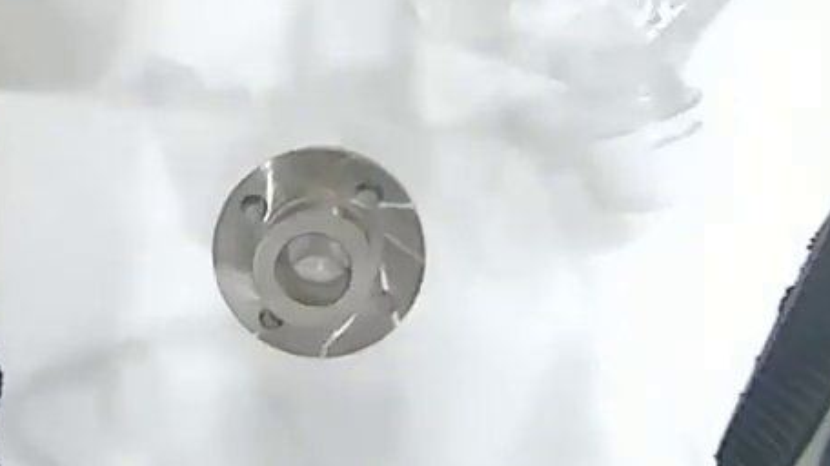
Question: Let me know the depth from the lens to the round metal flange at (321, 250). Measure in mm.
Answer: 240 mm.

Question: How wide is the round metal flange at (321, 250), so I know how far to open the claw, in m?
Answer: 0.057 m.

